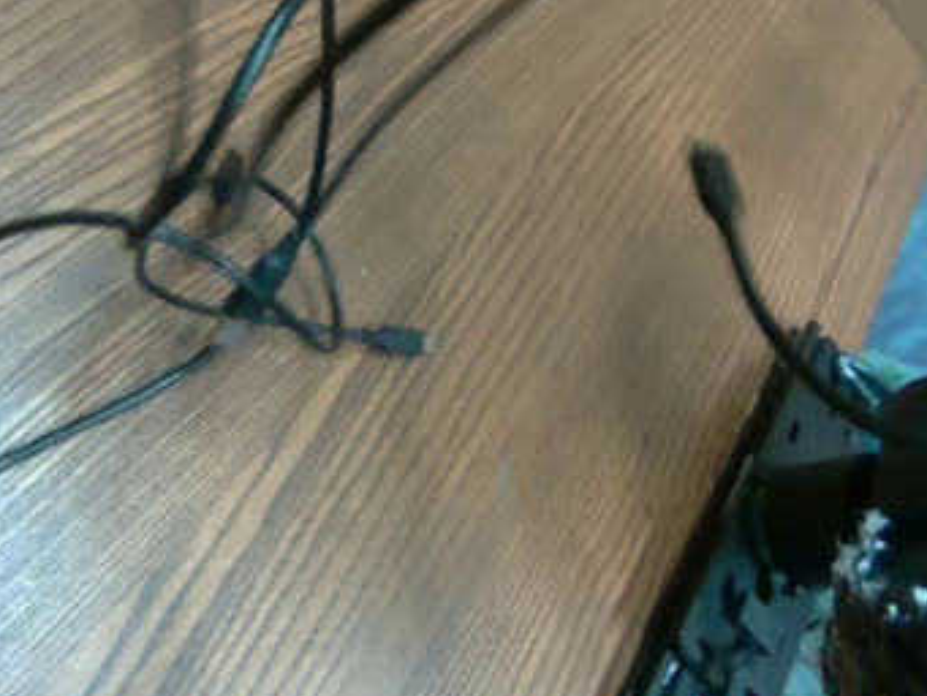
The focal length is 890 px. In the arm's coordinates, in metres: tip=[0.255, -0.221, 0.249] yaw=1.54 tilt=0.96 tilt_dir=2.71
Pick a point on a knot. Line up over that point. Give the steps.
Knot: pixel (248, 267)
Spot straight below the gripper: (34, 643)
Gap right in the picture: about 0.064 m
Gap up in the picture: about 0.157 m
Picture right, in the arm's axes = (cos(yaw), sin(yaw)) = (cos(1.54), sin(1.54)) = (0.031, 1.000)
Picture up, in the arm's axes = (-sin(yaw), cos(yaw)) = (-1.000, 0.031)
Move = gap right * picture right + gap up * picture up = 0.064 * (0.031, 1.000) + 0.157 * (-1.000, 0.031) = (-0.155, 0.069) m
New position = tip + move = (0.255, -0.221) + (-0.155, 0.069) = (0.100, -0.152) m
Length of the move = sqrt((-0.155)^2 + 0.069^2) = 0.170 m
Lined up to begin with (within 0.02 m)? 0.170 >= 0.02, so no
